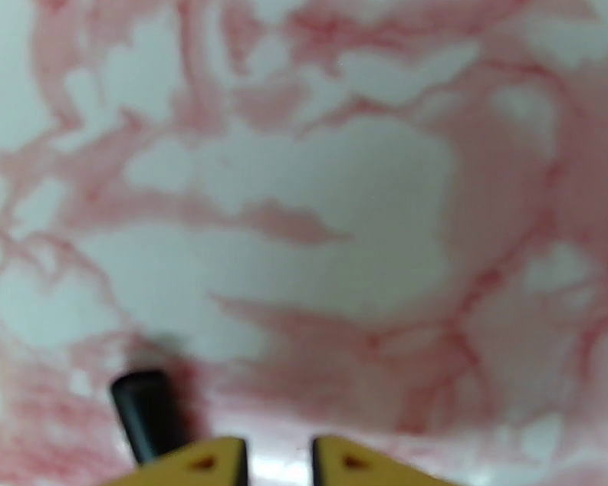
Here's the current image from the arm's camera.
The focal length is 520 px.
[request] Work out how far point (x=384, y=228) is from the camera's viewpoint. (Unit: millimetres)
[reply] 108mm
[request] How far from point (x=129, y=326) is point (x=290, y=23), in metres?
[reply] 0.081m
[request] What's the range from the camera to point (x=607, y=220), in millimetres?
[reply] 100mm
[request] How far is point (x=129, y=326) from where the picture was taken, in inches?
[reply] 4.8in
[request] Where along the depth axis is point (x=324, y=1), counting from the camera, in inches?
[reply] 4.1in
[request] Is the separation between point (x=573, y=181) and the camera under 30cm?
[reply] yes
